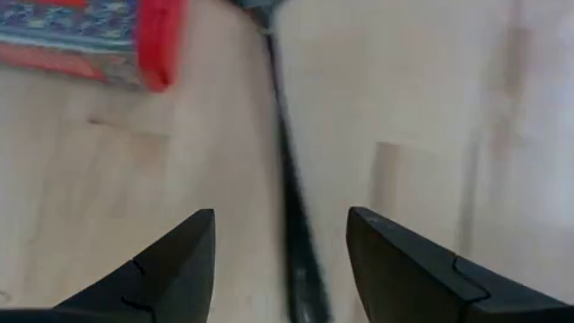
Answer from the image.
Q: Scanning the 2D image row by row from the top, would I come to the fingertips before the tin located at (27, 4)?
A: no
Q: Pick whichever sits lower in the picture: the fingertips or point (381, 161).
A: the fingertips
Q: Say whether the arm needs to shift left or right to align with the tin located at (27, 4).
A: left
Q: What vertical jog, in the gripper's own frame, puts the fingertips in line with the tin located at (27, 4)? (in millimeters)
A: 60 up
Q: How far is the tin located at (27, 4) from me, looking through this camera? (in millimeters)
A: 115
